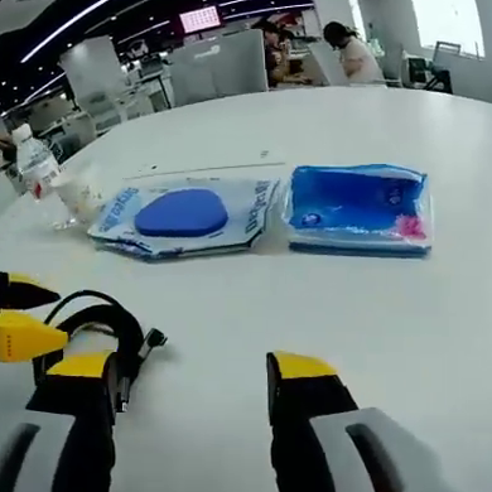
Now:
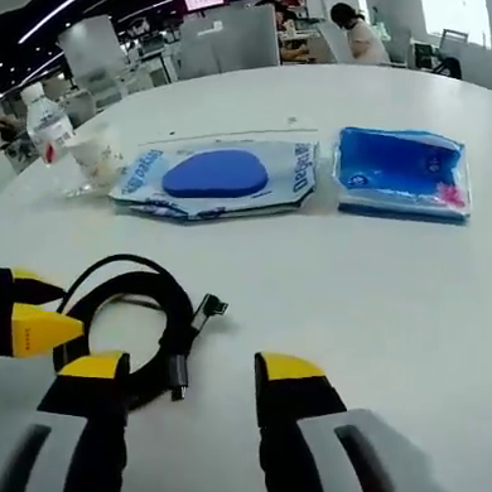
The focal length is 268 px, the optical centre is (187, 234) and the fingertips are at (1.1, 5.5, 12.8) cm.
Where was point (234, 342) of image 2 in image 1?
[180, 369]
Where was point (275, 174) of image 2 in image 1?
[235, 214]
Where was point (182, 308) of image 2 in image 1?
[134, 338]
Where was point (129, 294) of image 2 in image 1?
[98, 323]
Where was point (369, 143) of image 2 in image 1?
[323, 181]
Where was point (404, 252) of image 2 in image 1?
[351, 292]
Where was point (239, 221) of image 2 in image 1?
[196, 260]
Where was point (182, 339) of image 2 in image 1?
[132, 365]
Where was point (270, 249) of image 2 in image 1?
[219, 288]
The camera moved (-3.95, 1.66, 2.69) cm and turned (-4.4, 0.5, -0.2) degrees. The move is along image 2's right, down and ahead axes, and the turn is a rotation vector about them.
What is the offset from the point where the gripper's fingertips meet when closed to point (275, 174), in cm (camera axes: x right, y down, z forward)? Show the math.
Match in image 1: (235, 214)
Lens distortion: too large to triangulate
Depth: about 24.9 cm
Right of the camera: about 8.7 cm
Down from the camera: about -5.9 cm
Offset = (right, down, depth) - fingertips = (8.7, -5.9, 24.9) - (1.1, 5.5, 12.8) = (7.6, -11.4, 12.1) cm
Between the fingers? no
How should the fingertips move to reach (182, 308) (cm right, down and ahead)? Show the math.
Match in image 1: (134, 338)
Lens distortion: too large to triangulate
Depth: about 16.8 cm
Right of the camera = (x - centre x) * depth / focal length = (182 - 187) * 16.8 / 268 = -0.3 cm
Down from the camera = (y - centre y) * depth / focal length = (308 - 234) * 16.8 / 268 = 4.6 cm
Offset = (right, down, depth) - fingertips = (-0.3, 4.6, 16.8) - (1.1, 5.5, 12.8) = (-1.4, -0.9, 4.0) cm
Between the fingers? no
